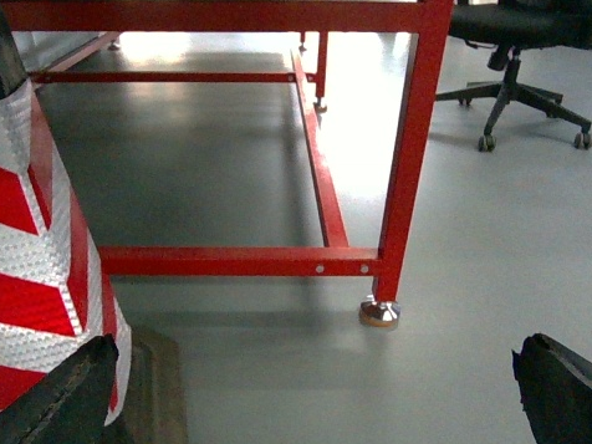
Would you say the footed post @ (381,312) lies more than 50 cm from where the camera is?
Answer: yes
Is the spot at pixel (394,236) set back farther from the camera than the spot at pixel (566,124)?
Answer: no
What's the z-distance of the spot at pixel (103,340) from the camera?
Answer: 9.1 cm
Compare the depth of the spot at pixel (194,358) and the spot at pixel (442,50); which is closer to the camera?
Answer: the spot at pixel (442,50)
How far is the spot at pixel (442,50) away from the footed post @ (381,312)?
Answer: 48.0 cm
Say the depth of the spot at pixel (200,391).
Answer: 79.8 cm
